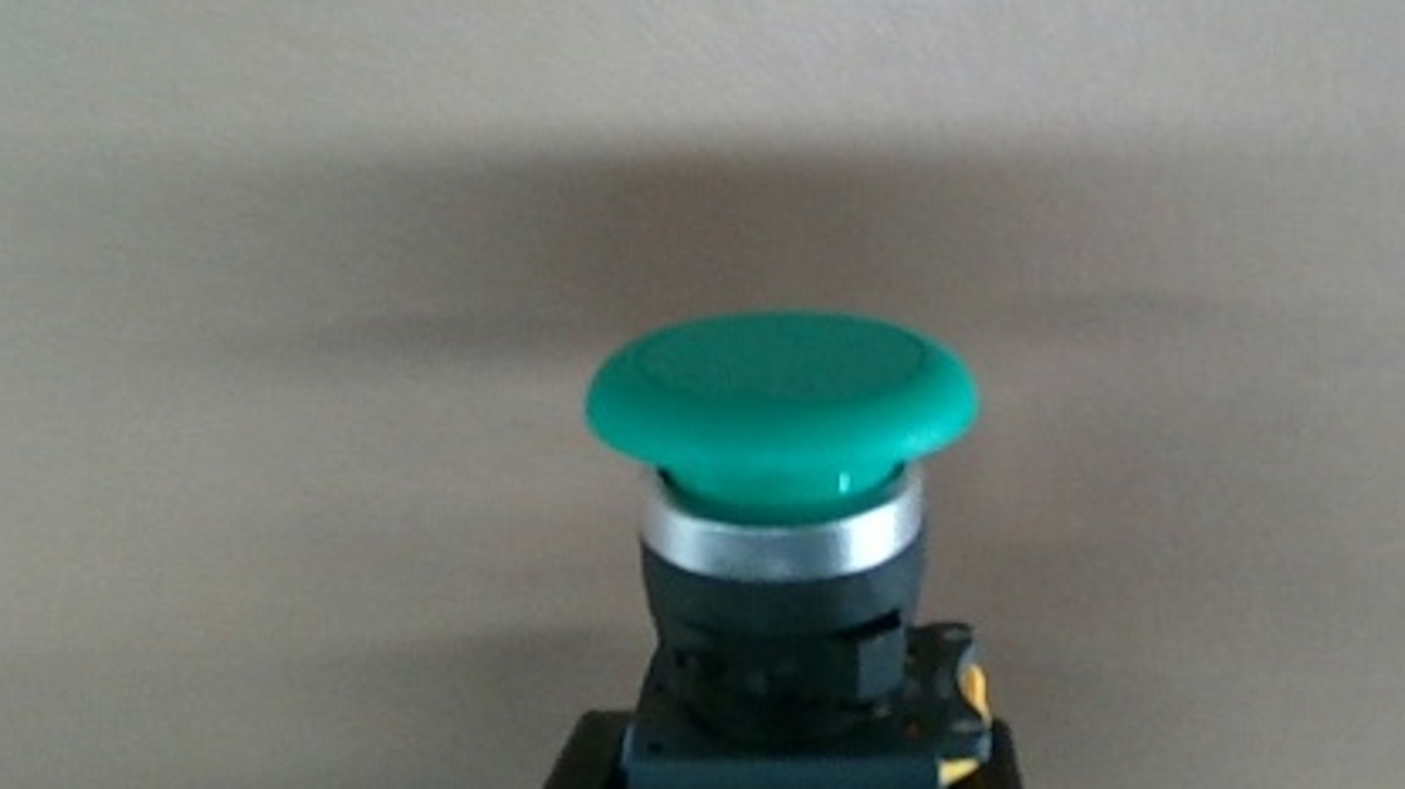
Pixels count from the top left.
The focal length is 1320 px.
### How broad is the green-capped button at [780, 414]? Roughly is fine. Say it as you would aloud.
four centimetres

